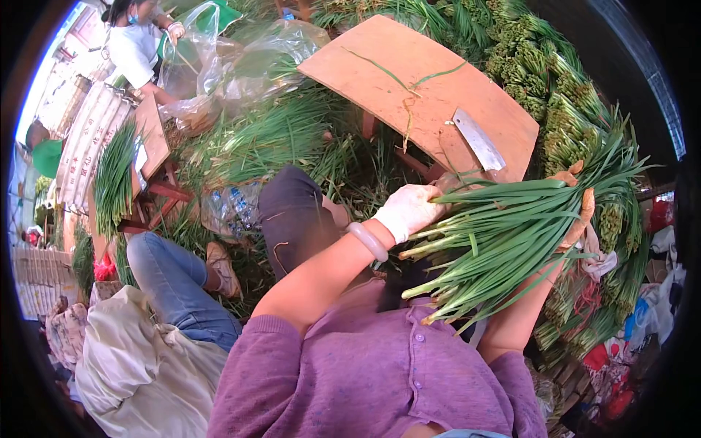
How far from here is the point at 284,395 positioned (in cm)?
14.9

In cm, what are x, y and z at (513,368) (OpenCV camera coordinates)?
(23.8, 22.8, 20.1)

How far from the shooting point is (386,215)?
0.33 m

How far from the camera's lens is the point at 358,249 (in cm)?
31.3

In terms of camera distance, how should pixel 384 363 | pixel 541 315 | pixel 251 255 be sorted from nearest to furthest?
pixel 384 363 → pixel 541 315 → pixel 251 255

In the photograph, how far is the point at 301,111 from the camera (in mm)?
758

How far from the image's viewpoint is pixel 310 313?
272mm

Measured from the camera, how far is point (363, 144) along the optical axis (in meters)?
0.81

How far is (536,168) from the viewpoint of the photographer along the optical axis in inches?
21.54

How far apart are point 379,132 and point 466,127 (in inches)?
14.30

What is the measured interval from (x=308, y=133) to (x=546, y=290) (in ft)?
2.72

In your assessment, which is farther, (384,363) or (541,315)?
(541,315)

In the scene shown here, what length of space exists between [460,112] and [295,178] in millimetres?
443

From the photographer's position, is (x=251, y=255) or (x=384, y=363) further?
(x=251, y=255)

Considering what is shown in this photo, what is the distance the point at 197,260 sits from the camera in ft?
2.01

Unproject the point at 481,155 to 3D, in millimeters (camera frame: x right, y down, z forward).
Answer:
(317, -138, 464)

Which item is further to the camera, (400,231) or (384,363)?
(400,231)

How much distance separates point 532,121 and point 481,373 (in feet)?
2.33

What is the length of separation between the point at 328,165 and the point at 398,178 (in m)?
0.27

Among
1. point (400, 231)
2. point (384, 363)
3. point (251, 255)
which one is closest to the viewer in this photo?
point (384, 363)

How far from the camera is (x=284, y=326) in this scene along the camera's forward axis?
0.23 metres

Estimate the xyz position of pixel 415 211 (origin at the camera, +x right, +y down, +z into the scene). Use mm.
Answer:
(92, -2, 309)

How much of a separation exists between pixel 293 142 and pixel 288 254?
0.49m
